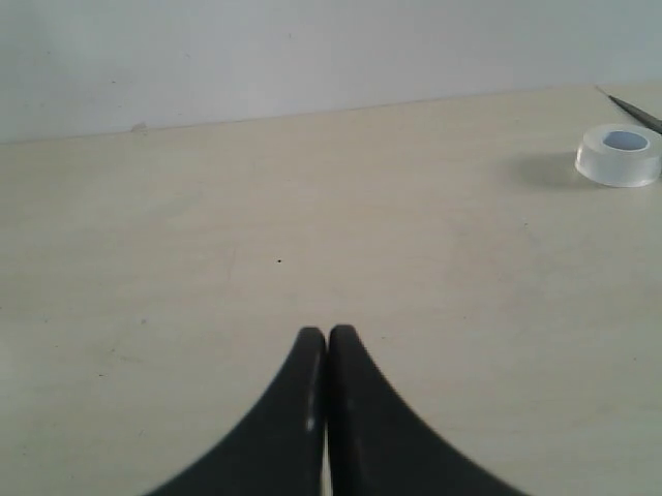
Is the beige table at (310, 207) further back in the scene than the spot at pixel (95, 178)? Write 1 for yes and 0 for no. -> 0
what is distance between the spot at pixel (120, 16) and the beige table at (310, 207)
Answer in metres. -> 0.347 metres
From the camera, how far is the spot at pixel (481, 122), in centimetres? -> 63.4 centimetres or so.
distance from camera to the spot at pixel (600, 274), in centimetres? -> Close to 39.2 centimetres.
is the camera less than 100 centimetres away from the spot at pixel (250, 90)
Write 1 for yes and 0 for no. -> 1
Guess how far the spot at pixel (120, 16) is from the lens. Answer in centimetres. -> Close to 61.8 centimetres.
